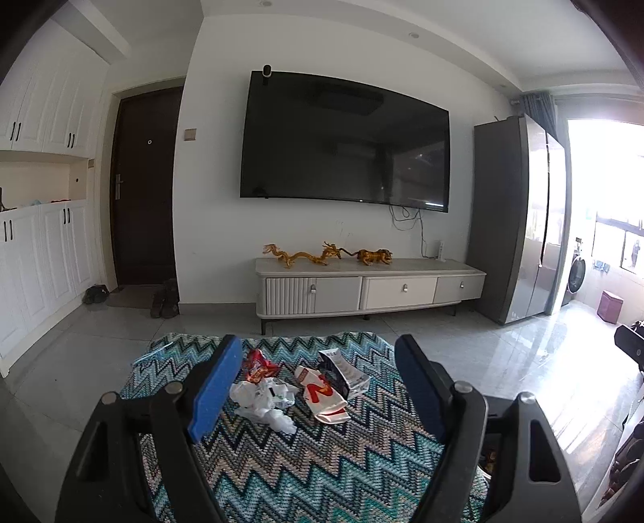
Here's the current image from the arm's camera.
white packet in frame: Yes
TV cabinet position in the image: (370, 287)
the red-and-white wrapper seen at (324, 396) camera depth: 0.39 m
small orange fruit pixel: Not found
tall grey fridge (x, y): (519, 217)
